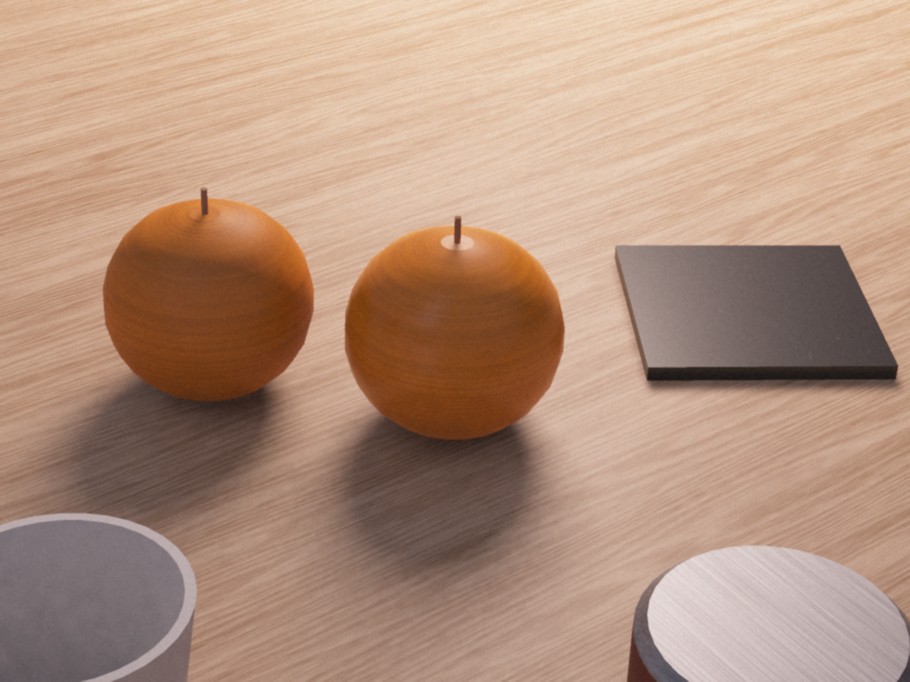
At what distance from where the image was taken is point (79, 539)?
0.50m

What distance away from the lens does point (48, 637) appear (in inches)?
20.14

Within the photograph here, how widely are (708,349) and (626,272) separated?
67 mm

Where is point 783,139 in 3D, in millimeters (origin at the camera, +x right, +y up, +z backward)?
(164, 100, -918)

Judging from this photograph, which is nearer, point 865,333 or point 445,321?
point 445,321

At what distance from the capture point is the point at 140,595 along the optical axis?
0.50 m

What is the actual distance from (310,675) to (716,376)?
0.754 feet

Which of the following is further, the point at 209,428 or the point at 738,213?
the point at 738,213

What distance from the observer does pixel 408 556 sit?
62.5 cm

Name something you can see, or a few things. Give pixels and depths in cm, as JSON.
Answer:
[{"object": "tile", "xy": [751, 314], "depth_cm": 75.8}]

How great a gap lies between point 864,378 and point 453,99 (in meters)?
0.31

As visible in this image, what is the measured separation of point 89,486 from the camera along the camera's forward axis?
25.76 inches

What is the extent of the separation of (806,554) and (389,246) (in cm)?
19.2

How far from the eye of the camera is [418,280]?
0.65 meters

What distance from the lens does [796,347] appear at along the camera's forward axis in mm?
736

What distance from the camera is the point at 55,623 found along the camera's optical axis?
511mm

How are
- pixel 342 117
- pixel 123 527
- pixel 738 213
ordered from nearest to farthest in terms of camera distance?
pixel 123 527 < pixel 738 213 < pixel 342 117

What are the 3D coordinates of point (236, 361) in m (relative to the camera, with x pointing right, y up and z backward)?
(-0.079, -0.007, -0.667)
